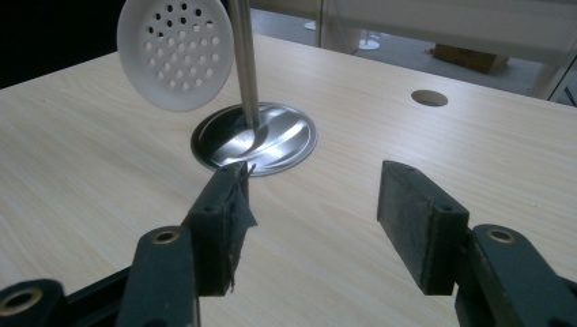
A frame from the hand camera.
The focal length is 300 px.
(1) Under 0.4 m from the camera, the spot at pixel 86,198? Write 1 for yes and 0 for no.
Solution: 1
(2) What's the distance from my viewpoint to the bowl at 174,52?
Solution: It's about 0.248 m away.
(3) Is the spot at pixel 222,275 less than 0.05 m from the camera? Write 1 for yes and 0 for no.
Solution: 0
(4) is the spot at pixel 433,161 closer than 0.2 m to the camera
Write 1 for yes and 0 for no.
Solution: 0
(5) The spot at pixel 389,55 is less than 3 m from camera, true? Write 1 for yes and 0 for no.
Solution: 1
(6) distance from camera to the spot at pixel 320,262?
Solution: I'd estimate 0.229 m.
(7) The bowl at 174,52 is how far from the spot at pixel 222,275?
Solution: That's roughly 0.226 m.
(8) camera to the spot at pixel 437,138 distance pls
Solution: Somewhere near 0.344 m.
